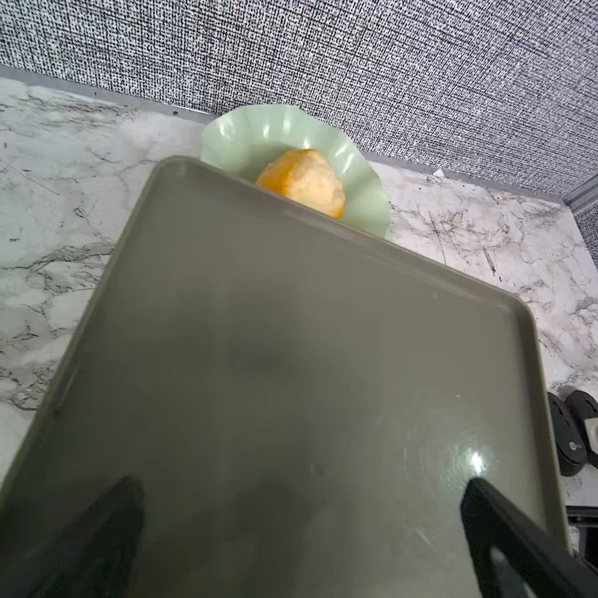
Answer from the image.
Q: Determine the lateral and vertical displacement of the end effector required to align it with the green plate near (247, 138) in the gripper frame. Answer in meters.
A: left 0.052 m, up 0.073 m
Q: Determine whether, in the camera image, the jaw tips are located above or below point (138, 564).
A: above
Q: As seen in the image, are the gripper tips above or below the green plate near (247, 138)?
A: below
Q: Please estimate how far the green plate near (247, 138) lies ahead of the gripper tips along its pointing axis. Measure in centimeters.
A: approximately 35.3 cm
